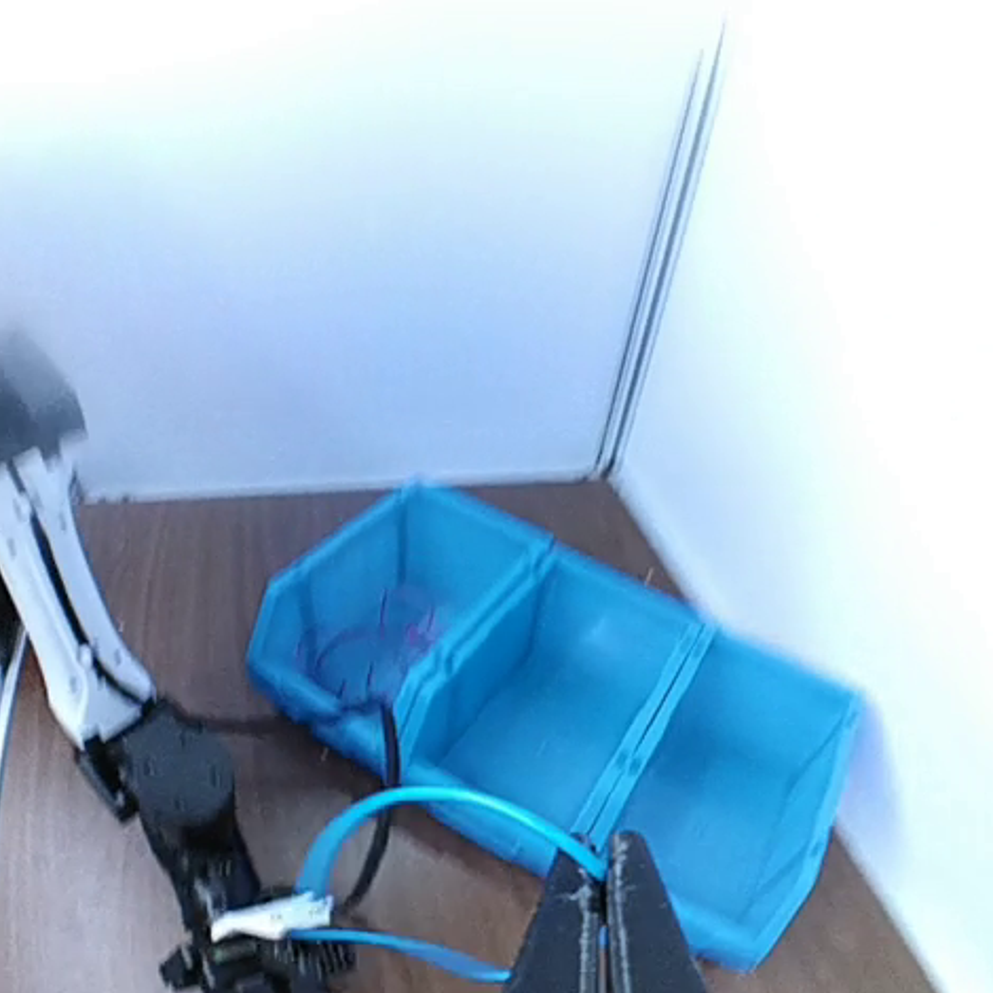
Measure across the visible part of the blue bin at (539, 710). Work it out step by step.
True size ≈ 15.6 cm
Edges: (456, 646), (644, 743)
Apparent size = √((644 − 456)² + (743 − 646)²) = 212 px
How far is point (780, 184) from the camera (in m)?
0.667
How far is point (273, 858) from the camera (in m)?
0.446
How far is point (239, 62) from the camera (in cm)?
55.7
